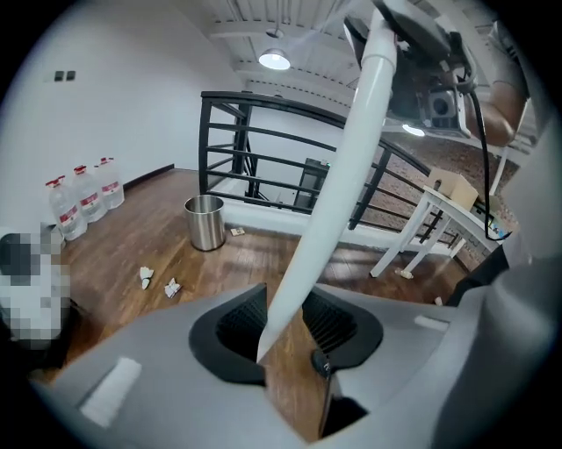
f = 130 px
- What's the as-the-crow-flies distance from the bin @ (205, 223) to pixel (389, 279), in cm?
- Looks like 147.6 cm.
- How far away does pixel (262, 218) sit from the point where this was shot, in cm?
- Its depth is about 110.8 cm.
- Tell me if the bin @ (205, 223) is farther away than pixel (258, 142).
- No.
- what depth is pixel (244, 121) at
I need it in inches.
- Close to 59.4 in.
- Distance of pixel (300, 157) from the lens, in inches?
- That's 207.1 in.
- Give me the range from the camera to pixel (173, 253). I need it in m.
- Roughly 0.695 m from the viewpoint.
